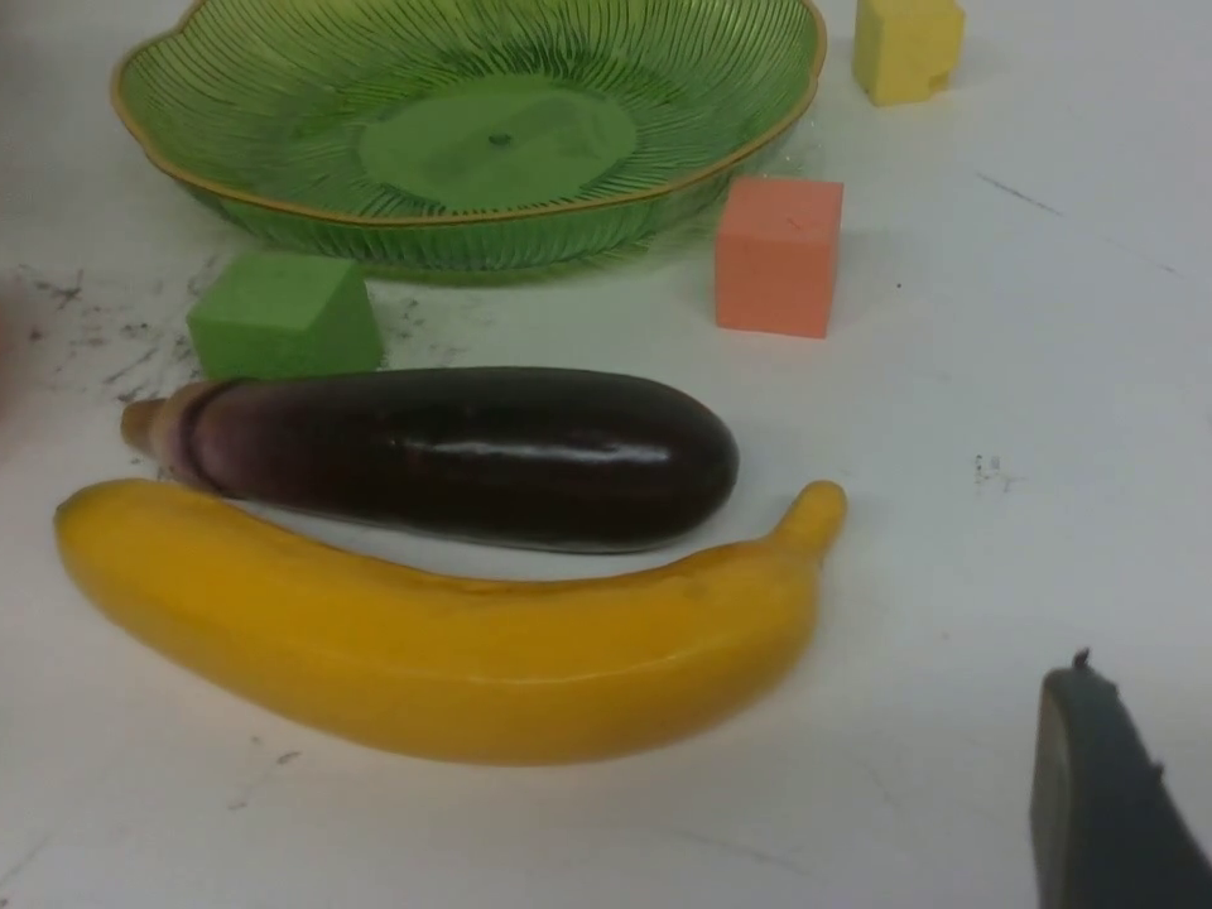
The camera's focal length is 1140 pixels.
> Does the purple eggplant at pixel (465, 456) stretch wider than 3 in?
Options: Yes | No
No
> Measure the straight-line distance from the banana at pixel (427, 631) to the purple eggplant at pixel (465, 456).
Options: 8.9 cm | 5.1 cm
5.1 cm
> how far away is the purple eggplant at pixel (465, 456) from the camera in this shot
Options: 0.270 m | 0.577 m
0.270 m
